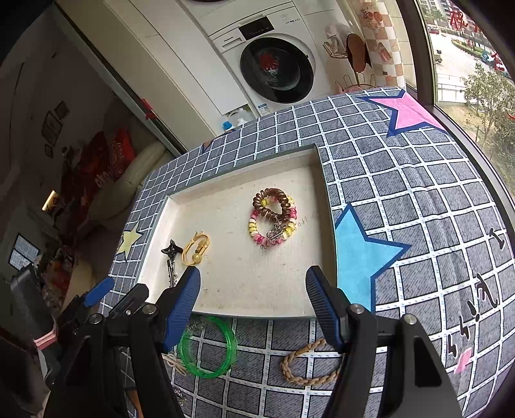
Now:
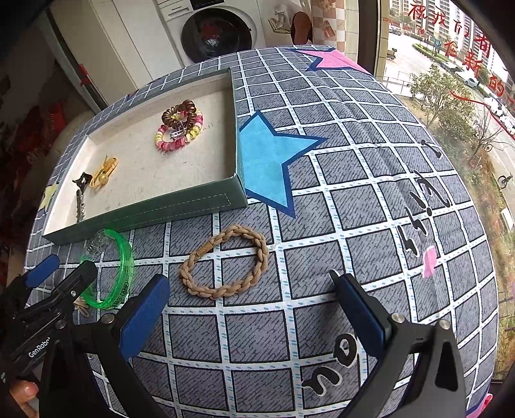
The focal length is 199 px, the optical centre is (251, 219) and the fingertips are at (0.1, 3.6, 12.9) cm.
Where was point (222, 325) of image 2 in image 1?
[307, 401]
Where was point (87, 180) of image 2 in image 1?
[177, 251]
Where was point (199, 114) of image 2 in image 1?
[292, 206]
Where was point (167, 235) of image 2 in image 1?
[270, 332]
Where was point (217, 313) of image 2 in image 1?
[305, 393]
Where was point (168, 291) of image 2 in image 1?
[268, 374]
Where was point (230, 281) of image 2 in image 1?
[318, 374]
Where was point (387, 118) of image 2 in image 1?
[463, 205]
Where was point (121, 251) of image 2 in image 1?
[226, 338]
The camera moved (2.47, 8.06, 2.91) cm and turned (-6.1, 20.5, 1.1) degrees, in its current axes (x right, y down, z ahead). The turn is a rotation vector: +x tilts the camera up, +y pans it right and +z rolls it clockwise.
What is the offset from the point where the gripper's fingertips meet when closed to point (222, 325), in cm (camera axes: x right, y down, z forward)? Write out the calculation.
Same point in image 1: (307, 401)
Lens distortion: too large to triangulate
Estimated depth ~ 11.3 cm
Right of the camera ~ -1.9 cm
Down from the camera ~ 6.8 cm
Offset = (right, down, depth) - fingertips = (-1.9, 6.8, 11.3) - (0.1, 3.6, 12.9) = (-2.0, 3.2, -1.6) cm
Is that point where the fingertips would close? no
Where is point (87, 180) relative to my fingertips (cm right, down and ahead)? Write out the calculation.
Same point in image 1: (177, 251)
Lens distortion: too large to triangulate
Estimated depth ~ 20.7 cm
Right of the camera ~ -23.5 cm
Down from the camera ~ -5.6 cm
Offset = (right, down, depth) - fingertips = (-23.5, -5.6, 20.7) - (0.1, 3.6, 12.9) = (-23.6, -9.2, 7.8) cm
Is that point where the fingertips would close? no
